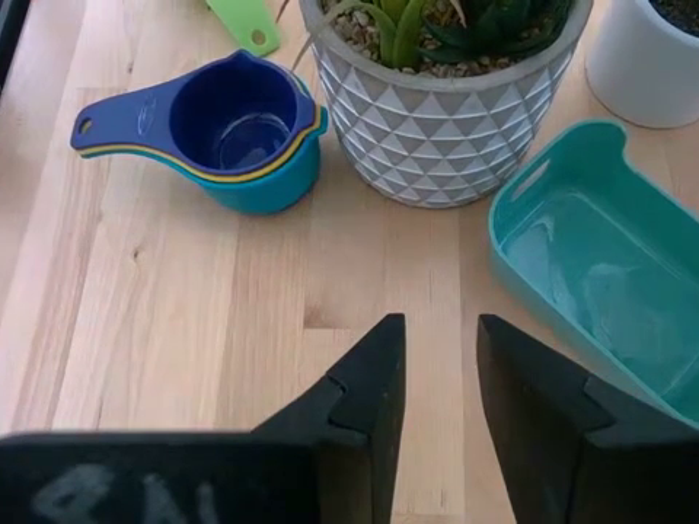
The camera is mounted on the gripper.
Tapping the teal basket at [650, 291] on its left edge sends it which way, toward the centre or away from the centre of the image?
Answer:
away from the centre
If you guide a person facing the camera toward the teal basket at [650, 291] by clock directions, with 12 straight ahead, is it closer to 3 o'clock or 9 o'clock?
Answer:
9 o'clock
